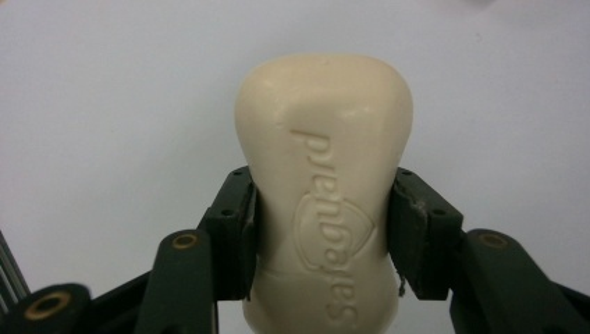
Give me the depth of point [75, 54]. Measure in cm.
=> ~23.5 cm
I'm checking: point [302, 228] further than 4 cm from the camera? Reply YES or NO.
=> YES
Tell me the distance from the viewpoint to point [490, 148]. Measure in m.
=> ~0.172 m
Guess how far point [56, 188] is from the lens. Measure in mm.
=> ~212 mm
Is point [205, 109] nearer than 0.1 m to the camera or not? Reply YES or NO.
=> NO
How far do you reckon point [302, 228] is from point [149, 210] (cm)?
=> ~15.4 cm
